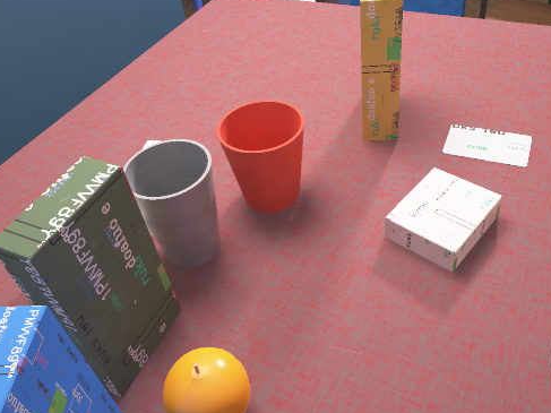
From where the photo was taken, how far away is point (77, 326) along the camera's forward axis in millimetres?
358

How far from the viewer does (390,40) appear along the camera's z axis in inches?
20.57

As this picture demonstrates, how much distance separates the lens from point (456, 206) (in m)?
0.489

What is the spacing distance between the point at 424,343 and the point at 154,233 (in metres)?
0.248

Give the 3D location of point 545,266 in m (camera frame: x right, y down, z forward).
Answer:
(0.234, 0.051, 0.464)

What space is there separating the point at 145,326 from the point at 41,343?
0.217 metres

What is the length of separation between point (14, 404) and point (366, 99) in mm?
463

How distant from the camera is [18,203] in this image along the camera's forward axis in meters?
0.613

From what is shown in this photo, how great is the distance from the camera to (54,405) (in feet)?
0.745

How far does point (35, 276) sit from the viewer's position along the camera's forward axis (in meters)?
0.322

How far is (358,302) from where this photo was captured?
18.18 inches

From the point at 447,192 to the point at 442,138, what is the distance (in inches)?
4.76

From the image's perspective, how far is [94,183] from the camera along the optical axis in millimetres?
348

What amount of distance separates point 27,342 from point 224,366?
18.6 cm

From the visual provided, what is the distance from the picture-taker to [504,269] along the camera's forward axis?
1.532 feet

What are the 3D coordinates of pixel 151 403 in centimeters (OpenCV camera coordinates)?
(-9.6, 15.2, 42.1)

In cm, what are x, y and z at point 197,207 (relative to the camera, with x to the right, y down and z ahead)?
(-6.7, 0.1, 45.7)
